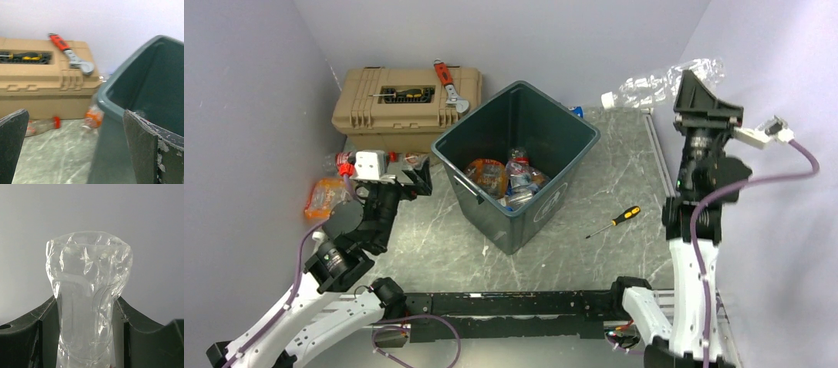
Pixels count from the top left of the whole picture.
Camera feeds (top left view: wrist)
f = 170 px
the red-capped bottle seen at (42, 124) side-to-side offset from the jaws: 0.123 m left
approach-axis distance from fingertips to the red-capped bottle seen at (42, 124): 0.178 m
